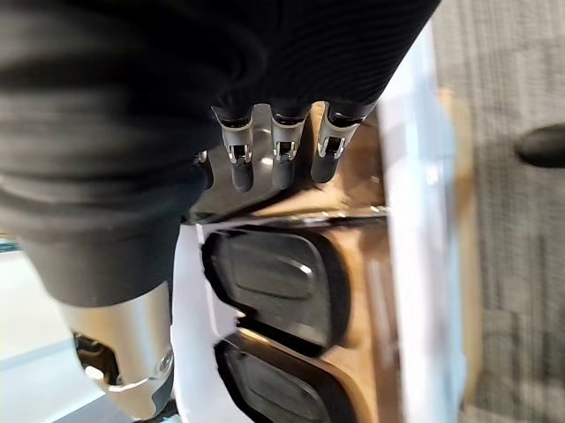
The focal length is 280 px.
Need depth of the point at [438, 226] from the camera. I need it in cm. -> 17.8 cm.
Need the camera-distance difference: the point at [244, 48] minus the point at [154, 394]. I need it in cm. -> -3.5 cm.
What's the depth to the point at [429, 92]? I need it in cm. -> 17.5 cm.
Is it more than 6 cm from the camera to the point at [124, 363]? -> Yes.
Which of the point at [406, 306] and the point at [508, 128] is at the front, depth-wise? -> The point at [406, 306].
